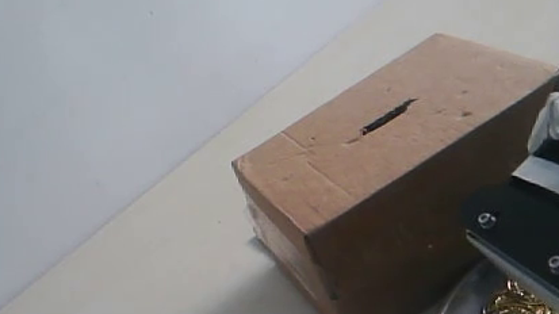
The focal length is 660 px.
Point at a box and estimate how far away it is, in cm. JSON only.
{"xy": [353, 192], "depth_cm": 40.4}
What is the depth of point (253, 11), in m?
0.79
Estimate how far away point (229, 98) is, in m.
0.80
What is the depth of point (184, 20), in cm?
74.4
